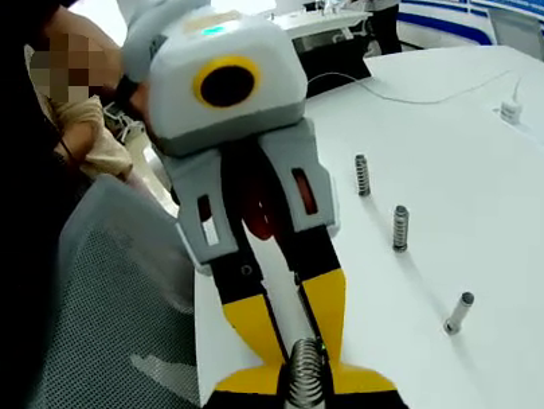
Query: Depth ordering question: the spot at pixel column 272, row 88 in front of the spot at pixel column 515, row 86 relative to the camera? (yes/no)
Result: Yes.
Query: Checking: how far is the spot at pixel column 219, row 316 from my camera right now?
Result: 11.3 in.
Query: From this vantage point, how far off is the spot at pixel column 400, row 245?
Result: 10.7 in.
Query: What distance separates the spot at pixel column 515, row 86 from the spot at pixel column 219, row 316?
Result: 31.5 in.
Query: Do you think the spot at pixel column 212, row 35 or the spot at pixel column 447, row 197 is closer to the camera?
Result: The spot at pixel column 212, row 35.
Query: Please determine how far apart the spot at pixel column 272, row 88 and the spot at pixel column 212, row 35 are.
Result: 1.4 in.
